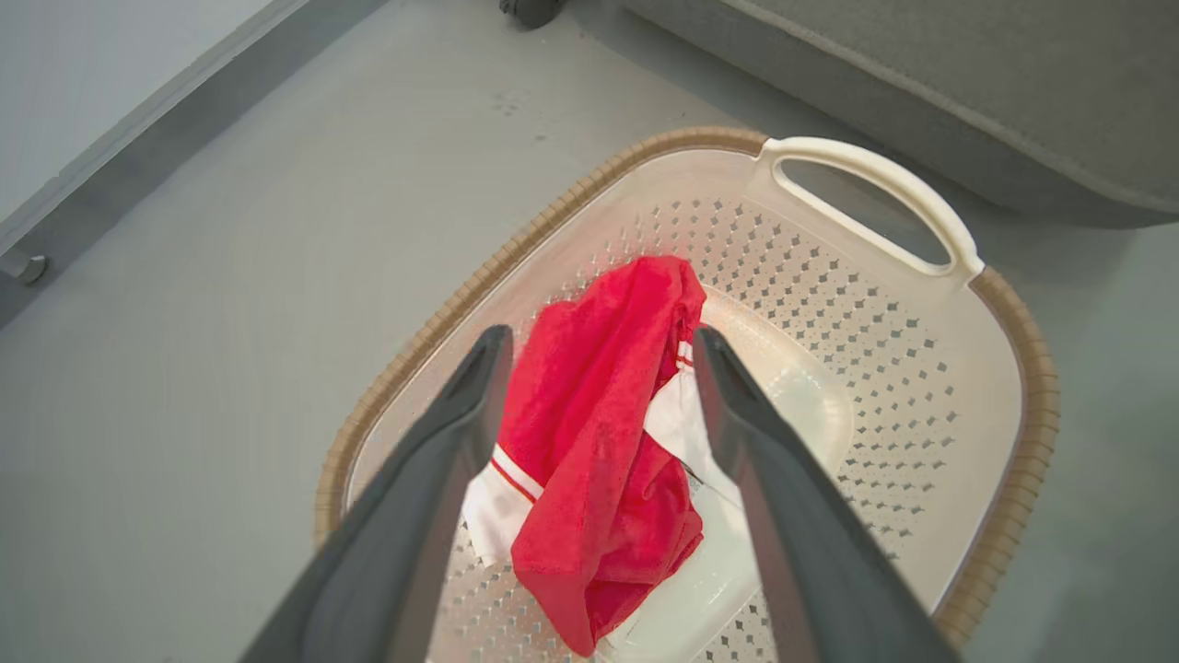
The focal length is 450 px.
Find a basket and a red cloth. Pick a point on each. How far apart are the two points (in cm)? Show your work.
Basket: at (890, 339), depth ≈ 25.4 cm
Red cloth: at (608, 540), depth ≈ 25.7 cm
Gap in the image plane ≈ 19.7 cm
Depth gap = 25.7 − 25.4 = 0.3 cm
Total distance = √(gap in the image plane² + depth gap²) = √(19.7² + 0.3²) = 19.7 cm
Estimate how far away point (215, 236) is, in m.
0.442
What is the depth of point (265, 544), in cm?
33.3
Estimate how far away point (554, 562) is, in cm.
23.5
